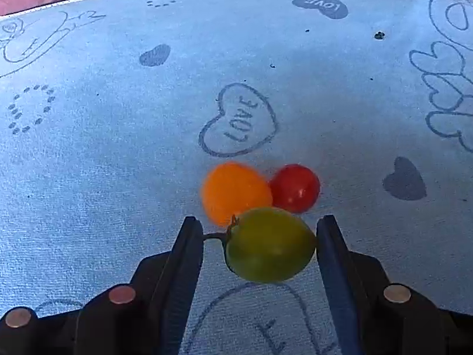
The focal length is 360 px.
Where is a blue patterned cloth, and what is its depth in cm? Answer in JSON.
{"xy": [53, 155], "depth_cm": 23.3}
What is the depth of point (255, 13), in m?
0.402
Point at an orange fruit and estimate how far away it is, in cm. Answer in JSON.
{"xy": [232, 190], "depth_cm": 18.8}
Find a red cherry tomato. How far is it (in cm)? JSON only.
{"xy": [293, 187], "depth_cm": 19.8}
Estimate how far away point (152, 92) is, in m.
0.292
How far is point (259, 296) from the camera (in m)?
0.171
